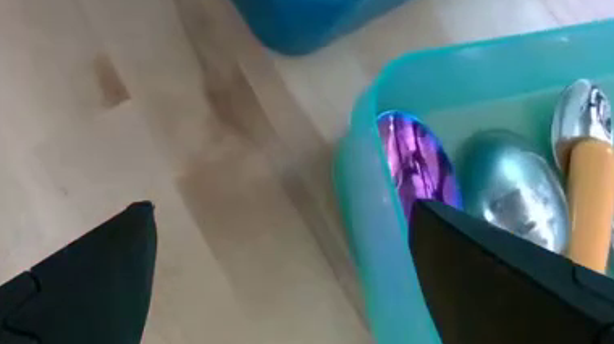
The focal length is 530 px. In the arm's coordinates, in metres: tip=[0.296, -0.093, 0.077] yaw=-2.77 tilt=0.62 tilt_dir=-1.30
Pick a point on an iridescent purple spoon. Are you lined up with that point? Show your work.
Iridescent purple spoon: pixel (416, 154)
Spot straight below the gripper: (256, 254)
Gap right in the picture ≈ 0.050 m
Gap up in the picture ≈ 0.031 m
Picture right, in the arm's axes = (cos(yaw), sin(yaw)) = (cos(-2.77), sin(-2.77)) = (-0.932, -0.363)
Picture up, in the arm's axes = (-sin(yaw), cos(yaw)) = (0.363, -0.932)
Move = gap right × picture right + gap up × picture up = 0.050 × (-0.932, -0.363) + 0.031 × (0.363, -0.932) = (-0.035, -0.047) m
Goal = tip + move = (0.296, -0.093) + (-0.035, -0.047) = (0.261, -0.140) m
Length of the move = √((-0.035)² + (-0.047)²) = 0.059 m
Lined up (within 0.02 m)? 0.059 ≥ 0.02, so no
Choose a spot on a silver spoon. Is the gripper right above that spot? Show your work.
Silver spoon: pixel (580, 120)
Spot straight below the gripper: (256, 254)
Gap right in the picture ≈ 0.125 m
Gap up in the picture ≈ 0.051 m
Picture right, in the arm's axes = (cos(yaw), sin(yaw)) = (cos(-2.77), sin(-2.77)) = (-0.932, -0.363)
Picture up, in the arm's axes = (-sin(yaw), cos(yaw)) = (0.363, -0.932)
Move = gap right × picture right + gap up × picture up = 0.125 × (-0.932, -0.363) + 0.051 × (0.363, -0.932) = (-0.098, -0.093) m
Goal = tip + move = (0.296, -0.093) + (-0.098, -0.093) = (0.198, -0.186) m
Length of the move = √((-0.098)² + (-0.093)²) = 0.135 m
Lined up (within 0.02 m)? 0.135 ≥ 0.02, so no
